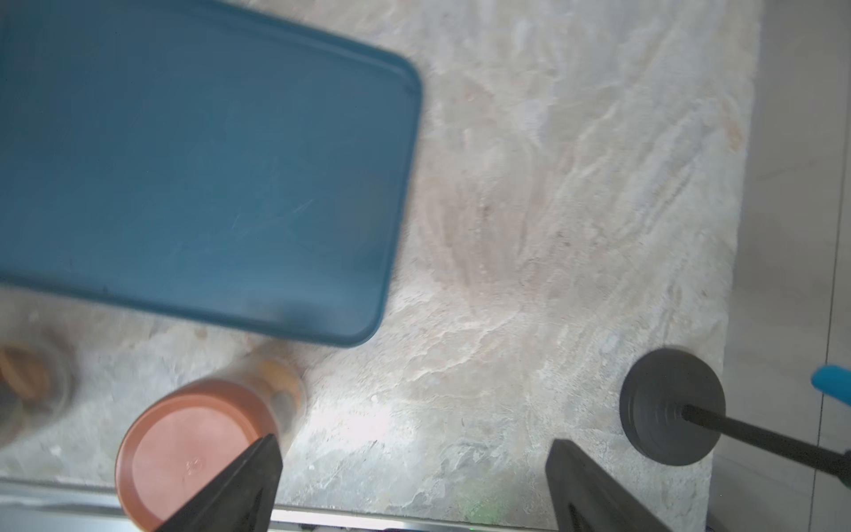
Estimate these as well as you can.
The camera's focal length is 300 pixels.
How far must I translate sideways so my jaws align with the red-lidded jar seen at (184, 447), in centimeters?
=> 12.9 cm left.
Does the TCP fall short of the red-lidded jar seen at (184, 447) after 2.9 cm along its heading?
=> Yes.
